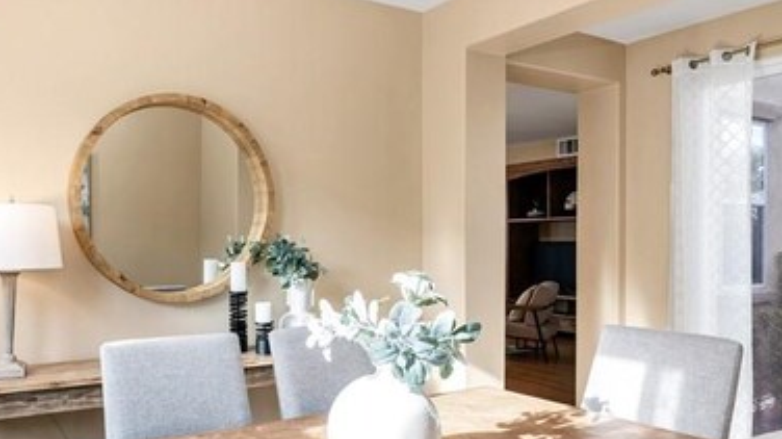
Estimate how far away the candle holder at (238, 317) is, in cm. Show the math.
Edges: (240, 291), (240, 352)
Actual size: about 27.2 cm
Apparent size = 352 - 291 = 61 px
Focal length: about 690 px
Depth = focal length * actual size / apparent size = 690 * 27.2 / 61 = 307.7 cm
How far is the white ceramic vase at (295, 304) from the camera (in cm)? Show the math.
Edges: (302, 280), (294, 327)
Actual size: about 21.5 cm
Apparent size = sqrt((302 - 294)^2 + (327 - 280)^2) = 48 px
Depth = focal length * actual size / apparent size = 690 * 21.5 / 48 = 309.1 cm
